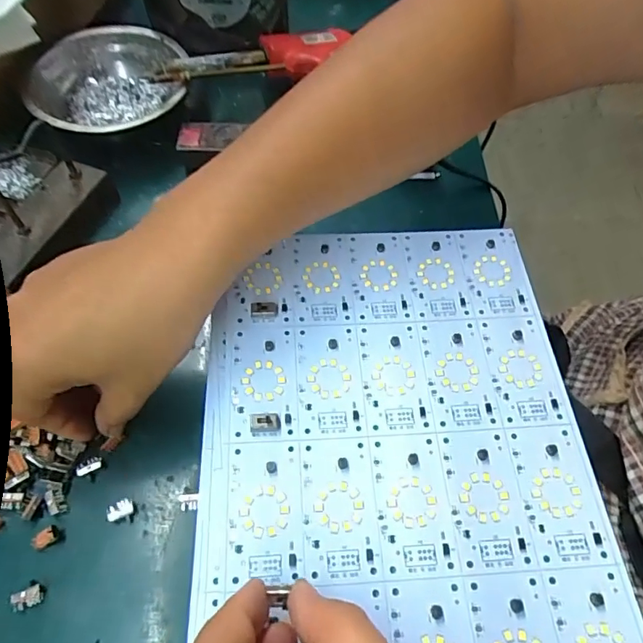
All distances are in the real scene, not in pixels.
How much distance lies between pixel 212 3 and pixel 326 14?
138mm

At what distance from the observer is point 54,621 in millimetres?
246

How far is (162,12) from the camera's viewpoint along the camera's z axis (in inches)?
17.10

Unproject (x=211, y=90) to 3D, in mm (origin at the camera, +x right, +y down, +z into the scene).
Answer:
(-96, -202, 441)

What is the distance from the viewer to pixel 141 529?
268 mm

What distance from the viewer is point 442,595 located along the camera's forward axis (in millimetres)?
202

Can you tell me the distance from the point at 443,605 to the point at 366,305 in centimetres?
14.2

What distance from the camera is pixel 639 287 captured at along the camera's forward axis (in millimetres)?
1461

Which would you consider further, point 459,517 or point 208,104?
point 208,104

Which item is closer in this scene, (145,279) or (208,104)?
(145,279)

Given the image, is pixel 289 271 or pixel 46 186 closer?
pixel 289 271

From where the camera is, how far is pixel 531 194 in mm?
1331

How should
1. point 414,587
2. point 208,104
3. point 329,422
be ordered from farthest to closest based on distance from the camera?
point 208,104
point 329,422
point 414,587

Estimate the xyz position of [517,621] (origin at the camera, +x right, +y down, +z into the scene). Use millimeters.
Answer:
(77, 118, 197)

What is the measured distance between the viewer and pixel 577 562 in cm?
20.8

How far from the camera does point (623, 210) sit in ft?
4.476

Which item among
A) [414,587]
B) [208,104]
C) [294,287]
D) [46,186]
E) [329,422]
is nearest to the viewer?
[414,587]

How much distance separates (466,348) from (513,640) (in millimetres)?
126

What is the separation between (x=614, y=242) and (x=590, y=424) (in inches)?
53.40

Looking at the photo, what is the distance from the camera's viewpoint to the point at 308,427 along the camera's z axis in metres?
0.235

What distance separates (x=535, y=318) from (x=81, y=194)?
1.018ft

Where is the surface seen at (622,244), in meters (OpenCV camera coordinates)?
(0.846, -0.217, 1.415)

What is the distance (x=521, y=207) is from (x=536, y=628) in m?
1.319
